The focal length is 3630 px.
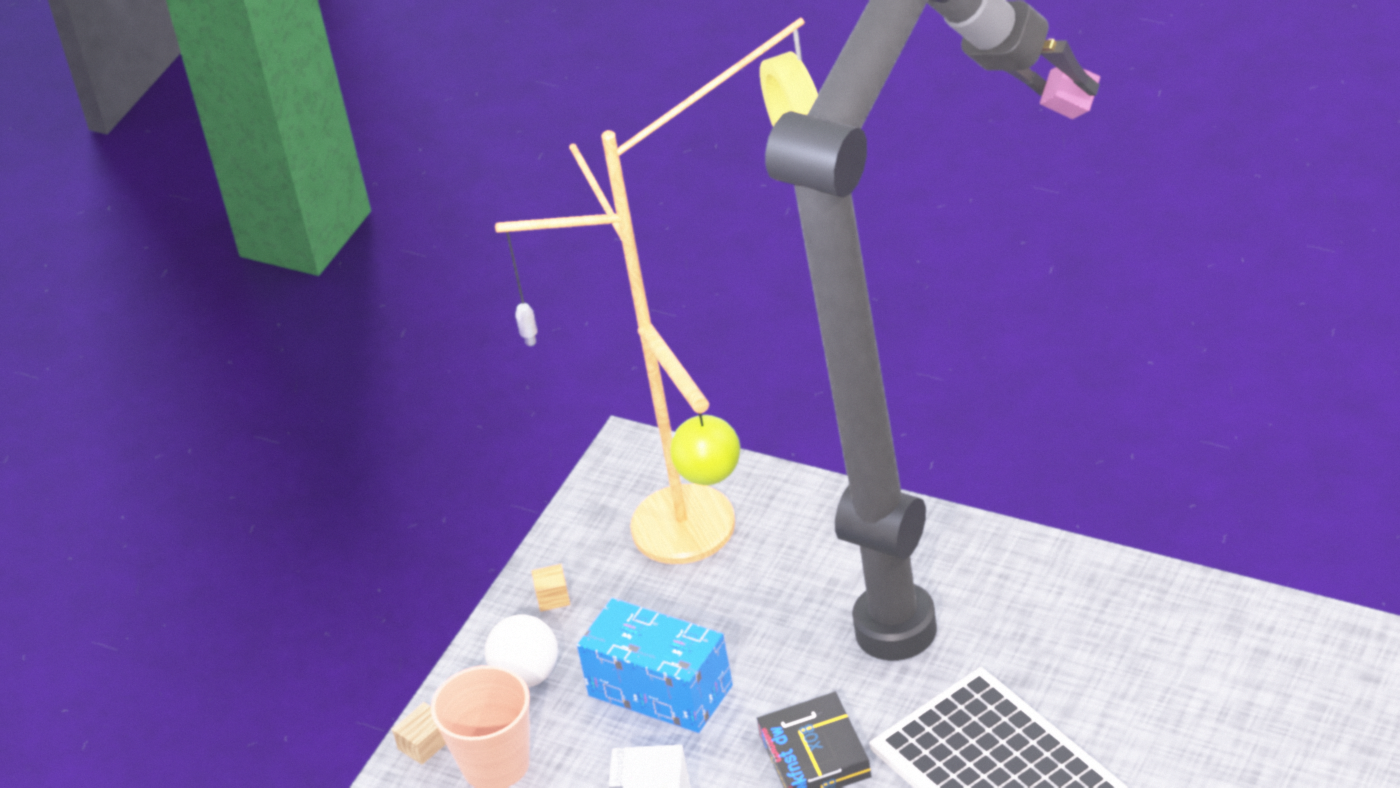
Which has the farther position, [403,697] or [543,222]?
[403,697]

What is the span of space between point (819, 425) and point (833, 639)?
51.22 inches

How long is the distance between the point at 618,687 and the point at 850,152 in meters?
0.63

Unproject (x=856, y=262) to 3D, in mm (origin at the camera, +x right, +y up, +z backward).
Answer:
(129, 109, -3005)

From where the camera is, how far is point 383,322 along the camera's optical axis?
4.90 meters

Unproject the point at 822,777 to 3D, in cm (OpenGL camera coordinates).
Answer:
(10.8, -33.8, -320.0)

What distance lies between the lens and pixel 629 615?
10.852ft

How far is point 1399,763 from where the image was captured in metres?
3.15

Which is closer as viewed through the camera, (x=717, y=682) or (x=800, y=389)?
(x=717, y=682)

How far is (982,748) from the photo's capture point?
3.21m

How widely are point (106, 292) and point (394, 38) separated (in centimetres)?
63.3

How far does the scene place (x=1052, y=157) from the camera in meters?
4.96

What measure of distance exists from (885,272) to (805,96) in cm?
168.6

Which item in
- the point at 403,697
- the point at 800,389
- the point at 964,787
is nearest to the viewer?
the point at 964,787

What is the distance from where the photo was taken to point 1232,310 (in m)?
4.69

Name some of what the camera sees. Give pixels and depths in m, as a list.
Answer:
- cube (1066, 94): 3.354 m
- ball (705, 451): 3.196 m

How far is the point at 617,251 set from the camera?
4.94 meters

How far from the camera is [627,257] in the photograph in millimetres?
3242
